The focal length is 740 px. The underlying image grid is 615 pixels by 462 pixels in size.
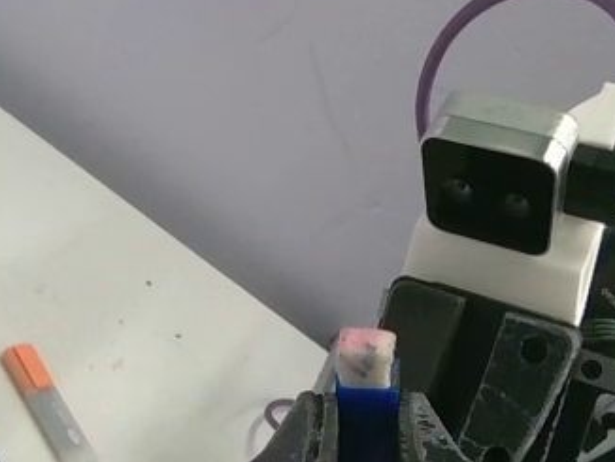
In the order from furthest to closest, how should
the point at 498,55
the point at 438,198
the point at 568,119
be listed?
the point at 498,55, the point at 438,198, the point at 568,119

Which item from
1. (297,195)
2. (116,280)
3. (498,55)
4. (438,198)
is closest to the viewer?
(438,198)

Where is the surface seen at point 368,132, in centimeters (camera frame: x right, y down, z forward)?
(6.2, -9.5, 74.2)

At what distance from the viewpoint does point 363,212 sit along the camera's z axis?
78.3 centimetres

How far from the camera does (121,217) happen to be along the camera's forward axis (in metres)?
0.793

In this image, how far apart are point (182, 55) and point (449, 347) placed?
0.617 metres

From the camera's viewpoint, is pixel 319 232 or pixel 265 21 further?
pixel 319 232

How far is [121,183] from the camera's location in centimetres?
85.3

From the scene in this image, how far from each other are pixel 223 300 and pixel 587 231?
595 millimetres

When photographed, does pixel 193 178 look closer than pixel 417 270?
No

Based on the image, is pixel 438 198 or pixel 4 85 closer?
pixel 438 198

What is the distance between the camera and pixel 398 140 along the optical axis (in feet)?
2.418

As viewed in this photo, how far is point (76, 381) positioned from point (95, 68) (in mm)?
352

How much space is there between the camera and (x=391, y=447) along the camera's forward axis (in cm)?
13.1

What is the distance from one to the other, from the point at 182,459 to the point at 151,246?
255mm

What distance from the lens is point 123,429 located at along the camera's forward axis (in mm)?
600

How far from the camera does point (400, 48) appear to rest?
2.291 ft

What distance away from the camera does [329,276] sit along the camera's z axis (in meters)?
0.830

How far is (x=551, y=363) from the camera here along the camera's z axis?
197 mm

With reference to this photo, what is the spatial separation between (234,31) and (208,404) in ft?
1.169

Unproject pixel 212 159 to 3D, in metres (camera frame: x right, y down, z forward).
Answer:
(-0.099, -0.074, 0.809)

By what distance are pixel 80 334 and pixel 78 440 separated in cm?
11.4

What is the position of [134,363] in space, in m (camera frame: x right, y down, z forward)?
(-0.151, 0.117, 0.657)
